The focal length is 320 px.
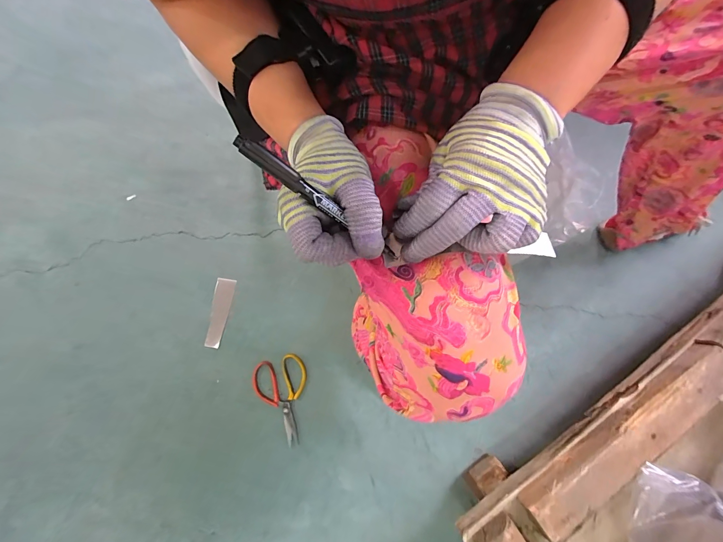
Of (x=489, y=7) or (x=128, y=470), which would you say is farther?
(x=128, y=470)

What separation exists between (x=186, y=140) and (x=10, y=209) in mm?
397

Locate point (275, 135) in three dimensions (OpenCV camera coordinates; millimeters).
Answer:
(-76, -119, 281)

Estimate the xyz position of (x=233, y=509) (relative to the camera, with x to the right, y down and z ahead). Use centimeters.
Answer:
(-24.1, 45.1, 60.3)

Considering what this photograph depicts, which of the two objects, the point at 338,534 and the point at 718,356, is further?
the point at 338,534

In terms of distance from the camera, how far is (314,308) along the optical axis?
68.3cm

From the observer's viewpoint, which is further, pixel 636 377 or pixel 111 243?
pixel 111 243

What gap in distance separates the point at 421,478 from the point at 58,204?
0.97 metres

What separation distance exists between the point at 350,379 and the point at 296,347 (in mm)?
130

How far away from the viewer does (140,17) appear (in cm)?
77.2

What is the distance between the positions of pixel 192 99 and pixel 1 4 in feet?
1.86

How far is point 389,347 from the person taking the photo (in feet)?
0.87

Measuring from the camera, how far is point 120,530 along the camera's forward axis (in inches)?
23.21

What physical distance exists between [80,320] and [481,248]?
816 millimetres

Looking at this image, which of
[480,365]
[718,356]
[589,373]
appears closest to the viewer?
[480,365]

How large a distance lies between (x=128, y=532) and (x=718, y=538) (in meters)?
0.91

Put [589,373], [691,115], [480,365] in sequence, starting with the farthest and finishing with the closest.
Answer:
[589,373], [691,115], [480,365]

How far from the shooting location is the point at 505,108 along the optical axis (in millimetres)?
222

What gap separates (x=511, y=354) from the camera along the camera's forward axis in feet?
0.74

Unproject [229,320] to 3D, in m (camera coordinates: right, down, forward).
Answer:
(-0.281, 0.104, 0.679)

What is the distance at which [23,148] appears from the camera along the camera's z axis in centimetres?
77.3

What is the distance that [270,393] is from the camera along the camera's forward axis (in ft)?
2.13

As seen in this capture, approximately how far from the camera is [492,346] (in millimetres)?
223
